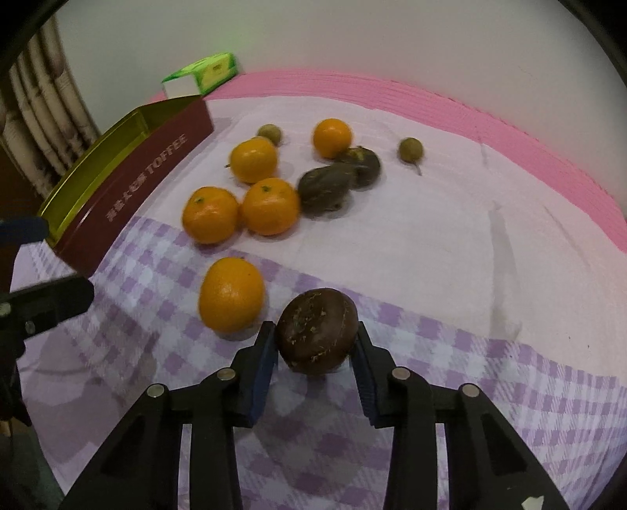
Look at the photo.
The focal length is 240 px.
Operator: What's the distance to point (424, 368) from the camera position?
A) 19.7 cm
B) 11.3 cm
Robot: B) 11.3 cm
Operator: Which one is closer to the lens, the orange at (231, 294) or the tin at (133, 177), in this image?
A) the tin
B) the orange
Robot: B) the orange
Operator: Estimate how far the brown fruit at (318, 330) lies from the orange at (231, 294) in the physical scene.
A) 16.6 cm
B) 7.1 cm
C) 4.7 cm
D) 10.9 cm
Robot: C) 4.7 cm
Operator: Is it point (138, 344) or the brown fruit at (318, 330) that's closer to the camera?
A) point (138, 344)
B) the brown fruit at (318, 330)
Robot: B) the brown fruit at (318, 330)
Operator: How far into the scene is point (301, 109), counting from the camera?
A) 41.1 cm
B) 25.3 cm
Robot: B) 25.3 cm
Operator: Point (472, 282) is how far from the tin at (133, 177)?
A) 28.9 cm
B) 18.6 cm
Robot: A) 28.9 cm
